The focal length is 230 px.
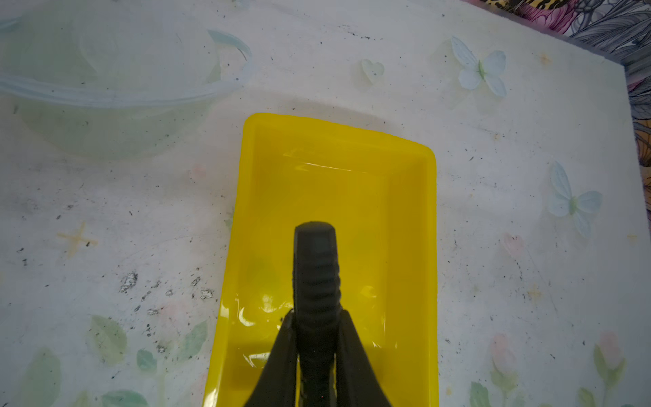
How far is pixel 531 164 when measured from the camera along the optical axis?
1.147 ft

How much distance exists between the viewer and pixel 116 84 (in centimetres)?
24.2

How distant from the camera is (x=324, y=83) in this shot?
29.7 cm

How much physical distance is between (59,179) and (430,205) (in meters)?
0.350

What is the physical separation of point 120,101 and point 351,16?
30.6 centimetres

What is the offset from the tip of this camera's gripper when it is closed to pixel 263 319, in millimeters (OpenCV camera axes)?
(-55, 64, 136)

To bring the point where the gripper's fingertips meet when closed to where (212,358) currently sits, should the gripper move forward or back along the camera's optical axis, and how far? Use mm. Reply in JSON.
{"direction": "forward", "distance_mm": 61}

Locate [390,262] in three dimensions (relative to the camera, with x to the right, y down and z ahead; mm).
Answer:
(82, 70, 261)

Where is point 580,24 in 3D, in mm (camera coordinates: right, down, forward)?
(493, -303, 429)

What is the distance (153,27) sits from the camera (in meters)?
0.261

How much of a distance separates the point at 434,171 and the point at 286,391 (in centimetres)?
21.2

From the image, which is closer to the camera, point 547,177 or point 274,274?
point 274,274

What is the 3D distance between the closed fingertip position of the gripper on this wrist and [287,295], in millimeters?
154

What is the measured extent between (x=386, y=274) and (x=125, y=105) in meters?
0.332

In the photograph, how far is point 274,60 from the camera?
28.6 cm

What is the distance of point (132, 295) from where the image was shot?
0.699ft

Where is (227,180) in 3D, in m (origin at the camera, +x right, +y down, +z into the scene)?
(-0.100, -0.017, 0.249)

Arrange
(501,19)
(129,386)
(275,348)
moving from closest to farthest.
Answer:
(275,348) → (129,386) → (501,19)

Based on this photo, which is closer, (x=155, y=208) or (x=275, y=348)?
(x=275, y=348)

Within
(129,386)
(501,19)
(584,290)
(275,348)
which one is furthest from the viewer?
(501,19)

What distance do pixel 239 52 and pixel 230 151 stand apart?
4.70 inches

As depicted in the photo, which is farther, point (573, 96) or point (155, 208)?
point (573, 96)

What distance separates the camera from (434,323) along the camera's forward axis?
0.192 metres

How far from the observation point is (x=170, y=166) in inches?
9.42

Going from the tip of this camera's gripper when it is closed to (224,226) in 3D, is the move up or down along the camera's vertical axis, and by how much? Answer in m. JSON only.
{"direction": "up", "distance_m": 0.022}

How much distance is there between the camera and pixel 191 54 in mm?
265

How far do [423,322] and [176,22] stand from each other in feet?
1.295
